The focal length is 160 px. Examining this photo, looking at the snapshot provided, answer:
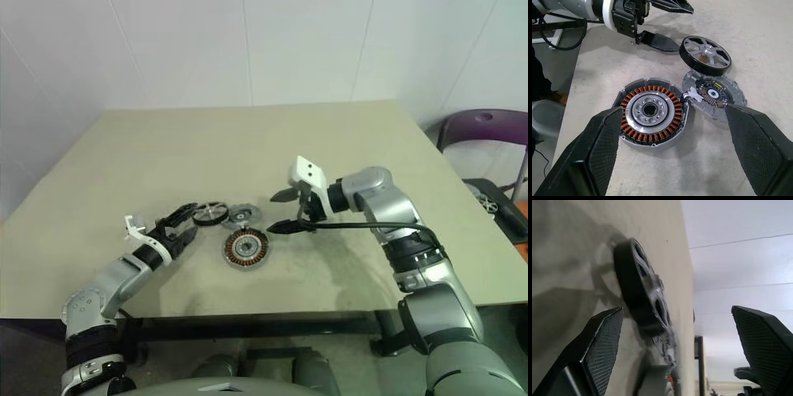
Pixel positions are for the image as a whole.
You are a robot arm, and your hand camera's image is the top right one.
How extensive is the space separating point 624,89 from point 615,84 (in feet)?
0.149

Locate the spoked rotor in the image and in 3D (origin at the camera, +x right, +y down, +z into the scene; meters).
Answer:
[705,54], at (0.068, -0.065, 0.241)

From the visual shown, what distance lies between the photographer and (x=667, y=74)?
10.07 inches

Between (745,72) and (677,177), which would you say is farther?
(745,72)

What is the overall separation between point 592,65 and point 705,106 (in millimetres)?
195

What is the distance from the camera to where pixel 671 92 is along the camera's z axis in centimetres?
20.7

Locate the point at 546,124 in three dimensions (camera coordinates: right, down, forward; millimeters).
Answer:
(-236, 56, 334)

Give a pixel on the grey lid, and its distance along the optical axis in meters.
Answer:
(714, 94), 0.216 meters

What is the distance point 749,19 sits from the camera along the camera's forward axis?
0.338 meters

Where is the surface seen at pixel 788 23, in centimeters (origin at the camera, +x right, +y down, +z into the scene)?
(26.4, -15.2, 32.5)

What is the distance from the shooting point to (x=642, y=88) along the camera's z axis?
0.210 m

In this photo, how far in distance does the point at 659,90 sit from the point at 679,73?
6.4cm

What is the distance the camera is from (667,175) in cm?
17.2

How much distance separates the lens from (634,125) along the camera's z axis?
181mm

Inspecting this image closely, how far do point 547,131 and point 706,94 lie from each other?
1.067 ft

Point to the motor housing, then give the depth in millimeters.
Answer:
(650, 111), 193 millimeters

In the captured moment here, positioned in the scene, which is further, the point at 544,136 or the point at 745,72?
the point at 544,136

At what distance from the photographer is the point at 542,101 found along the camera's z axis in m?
0.351

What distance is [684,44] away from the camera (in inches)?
9.64

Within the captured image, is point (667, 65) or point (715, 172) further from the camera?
point (667, 65)
